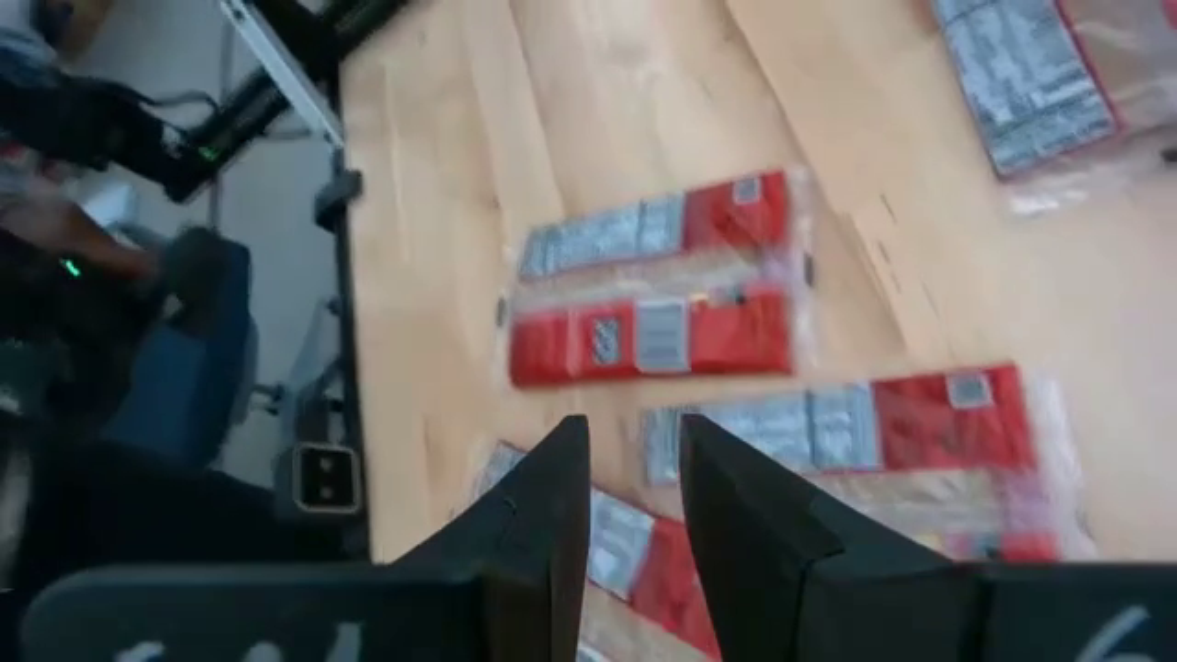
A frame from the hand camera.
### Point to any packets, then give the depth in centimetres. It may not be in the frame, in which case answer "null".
x=655, y=302, 30.4 centimetres

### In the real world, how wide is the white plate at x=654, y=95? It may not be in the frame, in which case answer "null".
null

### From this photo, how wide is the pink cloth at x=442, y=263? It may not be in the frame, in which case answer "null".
null

